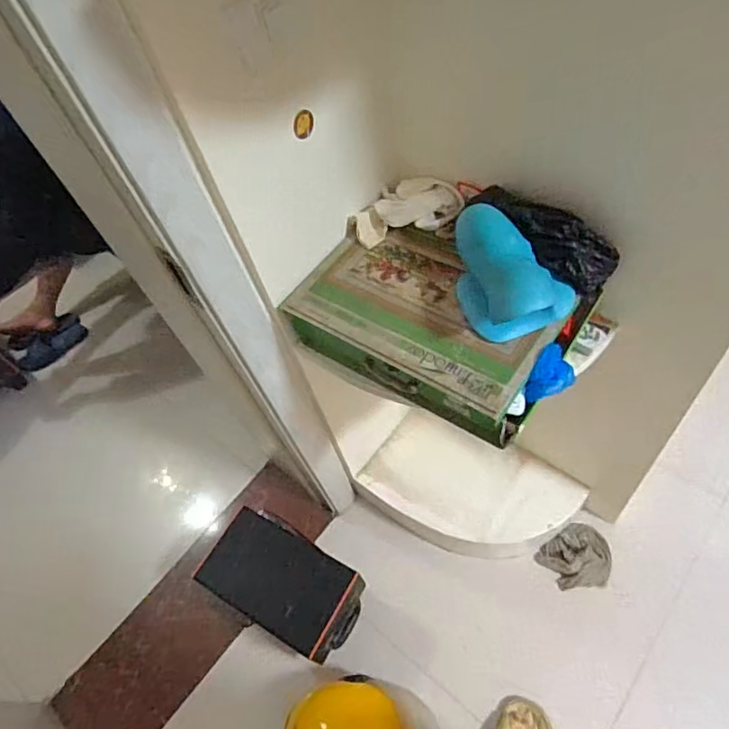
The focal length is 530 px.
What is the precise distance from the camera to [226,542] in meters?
1.202

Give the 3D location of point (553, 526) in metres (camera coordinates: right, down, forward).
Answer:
(0.439, 0.377, 1.246)

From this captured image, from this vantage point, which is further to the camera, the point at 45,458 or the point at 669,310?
the point at 45,458

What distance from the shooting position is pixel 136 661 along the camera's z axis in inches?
50.55

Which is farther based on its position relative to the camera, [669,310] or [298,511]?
[298,511]

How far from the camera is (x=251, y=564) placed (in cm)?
117.7

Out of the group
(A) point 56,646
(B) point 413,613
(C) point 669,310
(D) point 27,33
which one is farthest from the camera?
(A) point 56,646

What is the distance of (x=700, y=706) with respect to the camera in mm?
1074

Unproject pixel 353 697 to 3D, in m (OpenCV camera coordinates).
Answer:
(-0.022, 0.657, 1.054)

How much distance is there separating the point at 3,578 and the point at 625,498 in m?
1.894

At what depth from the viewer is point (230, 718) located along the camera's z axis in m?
1.191

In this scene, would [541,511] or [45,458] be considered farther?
[45,458]

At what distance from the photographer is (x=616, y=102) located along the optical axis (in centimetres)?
98.1

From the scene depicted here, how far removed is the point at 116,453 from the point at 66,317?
529 millimetres

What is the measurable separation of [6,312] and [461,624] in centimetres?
174.7

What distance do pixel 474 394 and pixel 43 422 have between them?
5.379ft

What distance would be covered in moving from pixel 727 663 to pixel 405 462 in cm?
77.2

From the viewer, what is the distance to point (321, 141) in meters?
0.763

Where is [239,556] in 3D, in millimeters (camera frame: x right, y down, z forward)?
(-276, 426, 1185)

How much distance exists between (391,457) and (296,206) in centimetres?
75.5

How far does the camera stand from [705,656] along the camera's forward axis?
1.106m

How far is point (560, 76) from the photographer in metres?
1.021

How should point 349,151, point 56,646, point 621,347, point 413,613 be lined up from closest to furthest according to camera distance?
point 349,151 → point 621,347 → point 413,613 → point 56,646
